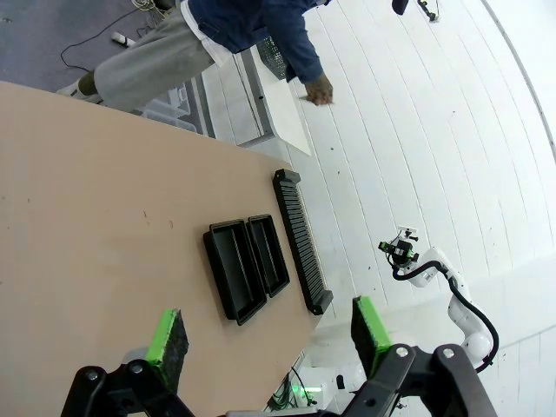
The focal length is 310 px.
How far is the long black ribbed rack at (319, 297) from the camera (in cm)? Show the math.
Actual size ≈ 47.5 cm
Opposite edges: (283, 170), (323, 313)
Apparent size = √((323 - 283)² + (313 - 170)²) = 148 px
Depth = focal length · actual size / apparent size = 310 · 47.5 / 148 = 99.5 cm
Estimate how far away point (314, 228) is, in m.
2.15
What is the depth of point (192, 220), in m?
0.55
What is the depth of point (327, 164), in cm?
210.0
